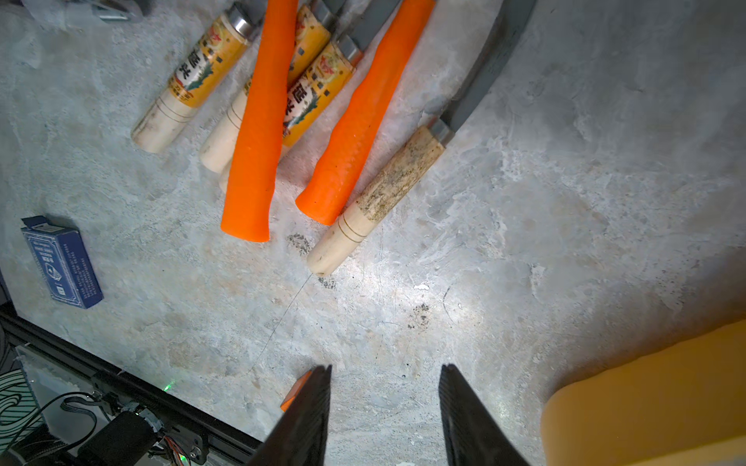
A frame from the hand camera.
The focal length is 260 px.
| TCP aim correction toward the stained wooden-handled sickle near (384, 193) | 0.2 centimeters to the right, 3.3 centimeters up |
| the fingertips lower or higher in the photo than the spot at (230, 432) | higher |
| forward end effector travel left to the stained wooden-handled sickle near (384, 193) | 9.6 centimeters |
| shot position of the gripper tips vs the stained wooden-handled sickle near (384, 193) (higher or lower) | lower |
